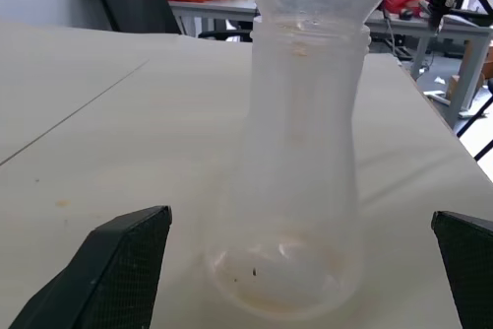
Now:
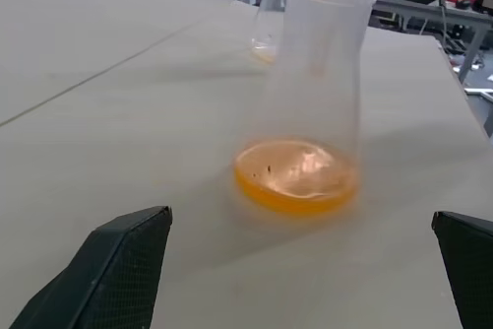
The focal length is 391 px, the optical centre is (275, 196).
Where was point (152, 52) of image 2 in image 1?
[98, 98]
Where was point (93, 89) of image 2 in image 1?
[36, 146]
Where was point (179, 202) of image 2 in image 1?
hidden
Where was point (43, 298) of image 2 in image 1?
on the gripper
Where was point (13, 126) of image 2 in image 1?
out of view
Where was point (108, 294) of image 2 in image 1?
on the gripper
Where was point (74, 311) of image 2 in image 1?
on the gripper
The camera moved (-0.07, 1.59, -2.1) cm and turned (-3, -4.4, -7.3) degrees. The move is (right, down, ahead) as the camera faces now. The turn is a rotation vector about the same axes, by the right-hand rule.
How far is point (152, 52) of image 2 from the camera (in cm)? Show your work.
Same point in image 1: (98, 98)
Lens distortion: small
Corrected for the turn = (98, 98) rotated by (3, 4.4, 7.3) degrees = (145, 60)
Disparity in y = 60 - 52 = 8 px, too small to triangulate
Depth ≈ 45.6 cm
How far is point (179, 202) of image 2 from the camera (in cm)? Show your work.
Same point in image 1: hidden, so can't triangulate
Depth ≈ 22.7 cm
